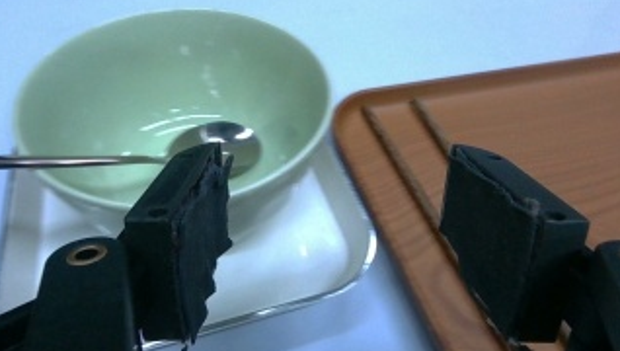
Operator: Tell me how far into the scene point (418, 153) sits, measured from the camera. A rough figure will do. Tell me briefly.
Robot: Somewhere near 0.24 m.
Operator: Tell me how far into the scene point (404, 49) sits, measured from the camera. A rough figure will do. Tell me briefly.
Robot: Somewhere near 0.32 m.
Operator: Tell me how far into the scene point (262, 309) sits, measured from the camera. A rough figure will do. Tell me briefly.
Robot: Somewhere near 0.17 m.
Operator: Tell me how far into the scene point (348, 238) sits, measured from the camera. A rough figure will do. Tell me briefly.
Robot: Somewhere near 0.20 m.
Operator: Tell me how far into the scene point (441, 174) sits, measured from the camera. A rough figure will do. Tell me briefly.
Robot: Somewhere near 0.24 m.
